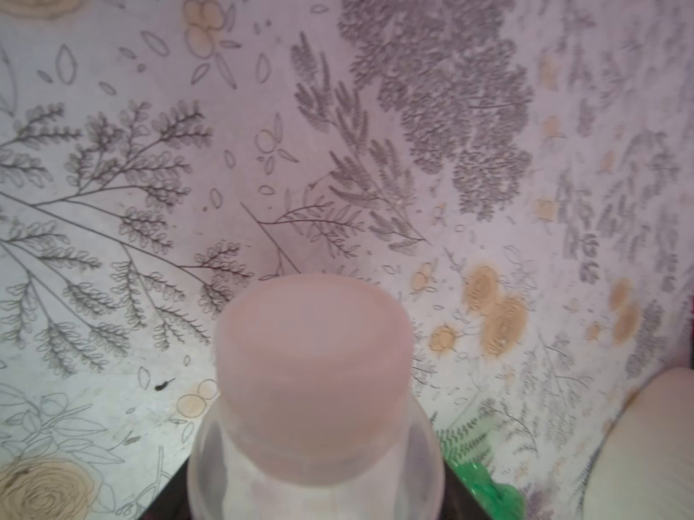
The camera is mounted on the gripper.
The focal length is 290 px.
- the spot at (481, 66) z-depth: 0.160 metres.
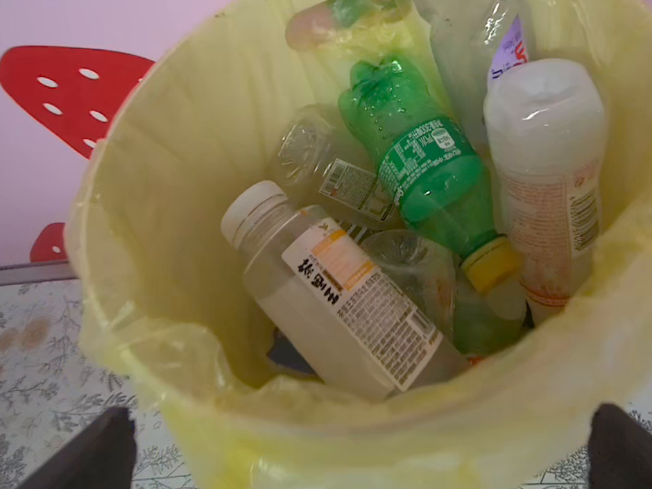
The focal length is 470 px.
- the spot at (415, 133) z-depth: 0.276 metres.
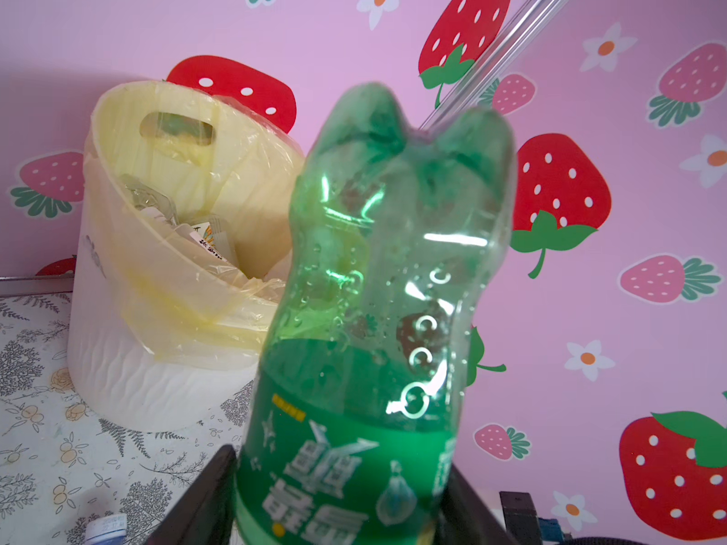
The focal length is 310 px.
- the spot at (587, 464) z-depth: 0.548 metres.
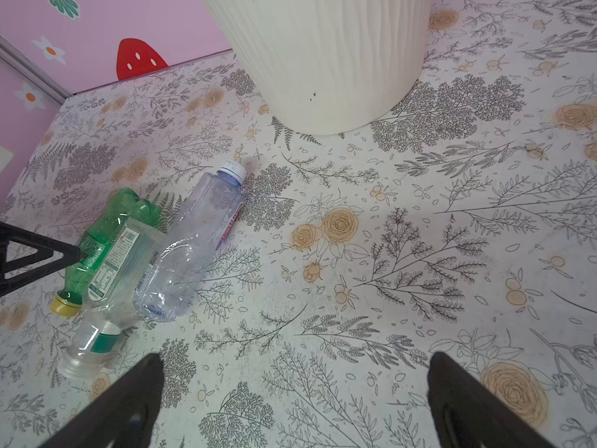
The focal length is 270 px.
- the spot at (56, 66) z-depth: 0.639 metres.
